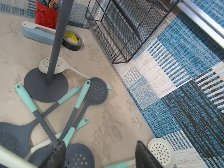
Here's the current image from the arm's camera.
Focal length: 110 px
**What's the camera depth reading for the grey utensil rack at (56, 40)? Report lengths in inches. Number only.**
9.8

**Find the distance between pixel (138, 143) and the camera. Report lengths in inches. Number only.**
3.7

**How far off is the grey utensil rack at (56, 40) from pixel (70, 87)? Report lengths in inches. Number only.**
7.9

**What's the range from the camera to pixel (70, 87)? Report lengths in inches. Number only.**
16.4

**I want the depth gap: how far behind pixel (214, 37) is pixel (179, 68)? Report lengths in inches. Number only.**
4.2

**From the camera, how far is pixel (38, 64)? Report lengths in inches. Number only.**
15.2

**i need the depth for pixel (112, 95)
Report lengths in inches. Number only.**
20.6

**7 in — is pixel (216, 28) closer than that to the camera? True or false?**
false

